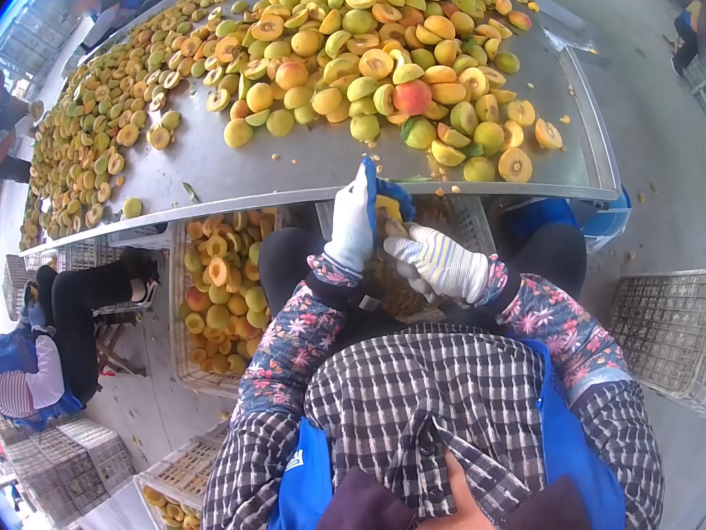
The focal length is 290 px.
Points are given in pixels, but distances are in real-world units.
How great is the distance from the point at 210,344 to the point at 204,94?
70.6 centimetres

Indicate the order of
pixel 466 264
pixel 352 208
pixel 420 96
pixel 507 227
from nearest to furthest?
pixel 466 264, pixel 352 208, pixel 420 96, pixel 507 227

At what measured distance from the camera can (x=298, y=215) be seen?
819 mm

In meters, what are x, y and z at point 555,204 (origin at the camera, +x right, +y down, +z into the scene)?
(0.481, -0.148, 0.569)

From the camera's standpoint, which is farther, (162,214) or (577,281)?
(162,214)

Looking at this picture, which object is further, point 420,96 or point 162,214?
point 162,214

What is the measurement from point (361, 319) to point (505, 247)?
69.0cm

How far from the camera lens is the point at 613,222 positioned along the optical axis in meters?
0.57

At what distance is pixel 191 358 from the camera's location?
75.0cm

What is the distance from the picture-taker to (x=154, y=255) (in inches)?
39.08

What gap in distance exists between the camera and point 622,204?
548mm

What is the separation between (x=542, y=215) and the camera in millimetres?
615

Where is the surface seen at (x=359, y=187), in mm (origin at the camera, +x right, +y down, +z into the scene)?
(7, -94, 349)

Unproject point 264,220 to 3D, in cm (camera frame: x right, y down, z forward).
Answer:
(-23.6, -11.7, 74.8)

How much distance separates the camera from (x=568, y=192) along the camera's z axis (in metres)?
0.42

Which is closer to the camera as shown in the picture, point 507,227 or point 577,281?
point 577,281

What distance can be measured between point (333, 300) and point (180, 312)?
59.8 cm

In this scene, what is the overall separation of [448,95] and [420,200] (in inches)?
18.19

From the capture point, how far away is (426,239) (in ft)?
1.09

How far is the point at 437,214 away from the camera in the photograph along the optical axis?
2.820 ft

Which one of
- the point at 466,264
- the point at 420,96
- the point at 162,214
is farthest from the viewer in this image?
the point at 162,214

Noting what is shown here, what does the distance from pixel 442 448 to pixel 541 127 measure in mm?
562

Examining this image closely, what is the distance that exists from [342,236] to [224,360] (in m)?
0.66
